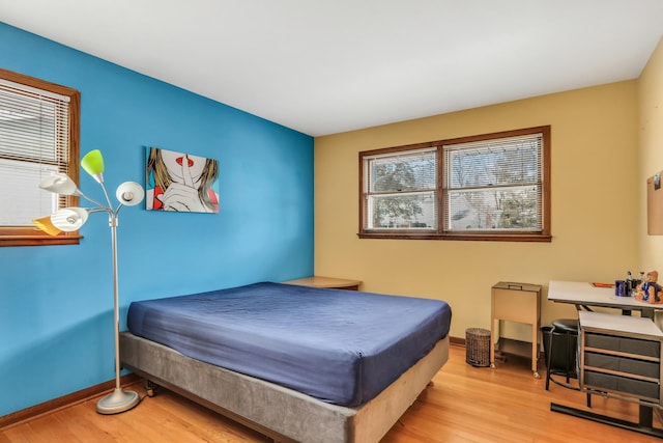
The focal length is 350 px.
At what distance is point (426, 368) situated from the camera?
2.46m

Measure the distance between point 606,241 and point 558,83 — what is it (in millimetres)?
1517

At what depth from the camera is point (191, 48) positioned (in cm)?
259

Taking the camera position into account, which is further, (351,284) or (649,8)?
(351,284)

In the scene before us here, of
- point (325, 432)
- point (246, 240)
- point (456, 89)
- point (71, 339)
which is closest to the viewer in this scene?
point (325, 432)

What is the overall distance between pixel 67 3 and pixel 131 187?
1142 millimetres

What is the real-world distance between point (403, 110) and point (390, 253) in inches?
67.9

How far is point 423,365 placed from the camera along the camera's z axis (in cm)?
240

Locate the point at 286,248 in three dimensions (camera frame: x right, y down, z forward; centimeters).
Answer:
(-60, 36, 458)

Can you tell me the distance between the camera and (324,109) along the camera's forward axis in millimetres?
3914

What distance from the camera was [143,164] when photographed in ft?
9.98

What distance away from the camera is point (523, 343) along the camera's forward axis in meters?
3.43

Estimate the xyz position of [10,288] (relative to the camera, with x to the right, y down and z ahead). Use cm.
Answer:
(-212, 45, 229)

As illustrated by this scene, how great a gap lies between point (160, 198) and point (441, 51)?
105 inches

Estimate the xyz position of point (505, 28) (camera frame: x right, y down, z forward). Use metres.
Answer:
(1.17, -1.30, 2.33)

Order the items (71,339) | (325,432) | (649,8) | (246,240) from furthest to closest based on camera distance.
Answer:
1. (246,240)
2. (71,339)
3. (649,8)
4. (325,432)

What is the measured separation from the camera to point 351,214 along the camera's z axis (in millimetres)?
4715

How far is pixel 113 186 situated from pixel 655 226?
4.11 meters

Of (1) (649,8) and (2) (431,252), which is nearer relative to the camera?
(1) (649,8)

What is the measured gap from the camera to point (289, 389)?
186 centimetres

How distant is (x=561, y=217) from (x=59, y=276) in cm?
433

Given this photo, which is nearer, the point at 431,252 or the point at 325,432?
the point at 325,432

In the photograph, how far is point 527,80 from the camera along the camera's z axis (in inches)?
123
